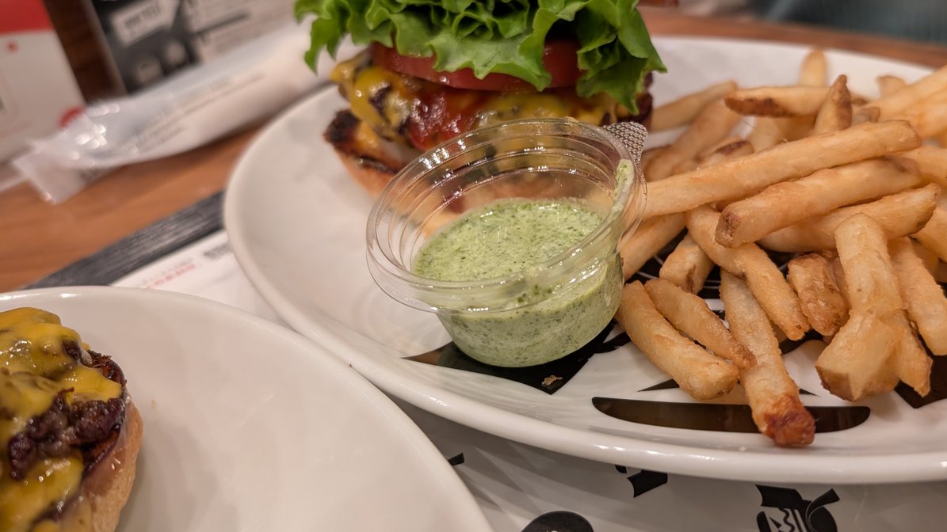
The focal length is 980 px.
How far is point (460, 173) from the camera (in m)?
0.284
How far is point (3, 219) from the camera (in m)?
0.352
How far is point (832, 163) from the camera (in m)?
0.253
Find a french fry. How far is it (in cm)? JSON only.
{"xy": [777, 165], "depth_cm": 25.5}
